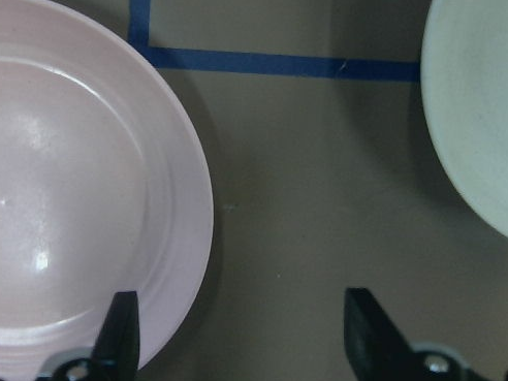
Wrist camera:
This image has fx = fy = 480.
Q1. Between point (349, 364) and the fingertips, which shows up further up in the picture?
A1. The fingertips.

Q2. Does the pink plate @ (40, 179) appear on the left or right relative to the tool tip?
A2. Left.

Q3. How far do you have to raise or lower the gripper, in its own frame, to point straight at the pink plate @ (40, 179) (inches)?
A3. 1.2 in up.

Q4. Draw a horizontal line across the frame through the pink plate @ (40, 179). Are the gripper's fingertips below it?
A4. Yes.

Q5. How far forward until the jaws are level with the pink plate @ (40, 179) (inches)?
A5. About 3.1 in.

